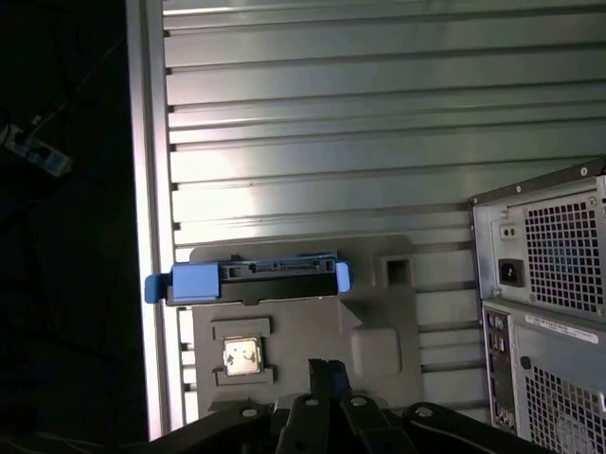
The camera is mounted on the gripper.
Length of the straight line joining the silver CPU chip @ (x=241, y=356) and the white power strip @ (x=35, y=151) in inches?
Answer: 48.0 inches or so.
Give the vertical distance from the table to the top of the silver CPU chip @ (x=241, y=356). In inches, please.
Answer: Its top is 0.7 inches up.
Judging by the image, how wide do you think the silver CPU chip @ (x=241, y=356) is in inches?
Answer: Close to 1.4 inches.
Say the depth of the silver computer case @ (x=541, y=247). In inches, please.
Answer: It's roughly 11.4 inches from the lens.
